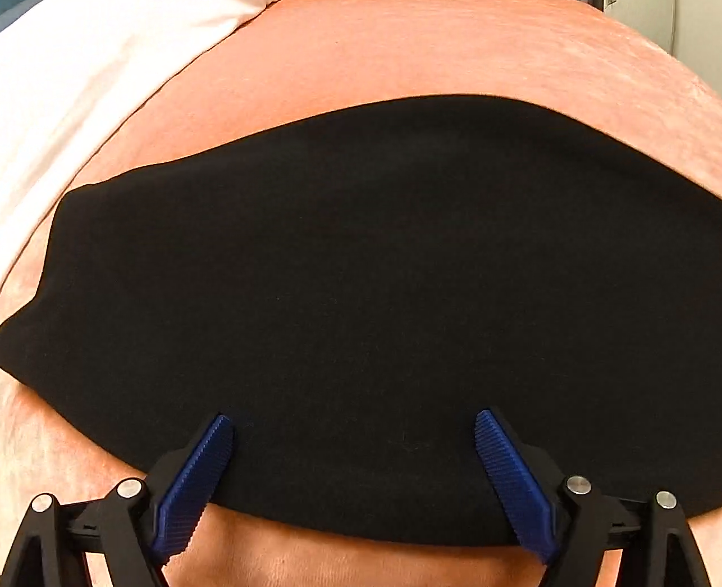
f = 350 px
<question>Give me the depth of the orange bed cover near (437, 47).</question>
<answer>~30.6 centimetres</answer>
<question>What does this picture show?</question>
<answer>A black piece of cloth lies on an orange-pink fabric surface, with two blue-padded gripper fingers in front of it.</answer>
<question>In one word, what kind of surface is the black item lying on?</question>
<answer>Fabric</answer>
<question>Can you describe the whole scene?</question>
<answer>A plain black cloth is spread out on a soft, orange-pink covering. A pale piece of fabric is at the upper left, and a gripper with two blue-padded fingers reaches in from the bottom.</answer>
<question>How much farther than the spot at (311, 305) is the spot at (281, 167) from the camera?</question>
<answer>~3.4 centimetres</answer>
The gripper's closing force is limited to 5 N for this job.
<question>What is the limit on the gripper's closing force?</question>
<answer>5 N</answer>
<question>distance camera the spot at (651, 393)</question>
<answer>~9.2 centimetres</answer>
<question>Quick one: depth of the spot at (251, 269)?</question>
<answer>~14.2 centimetres</answer>
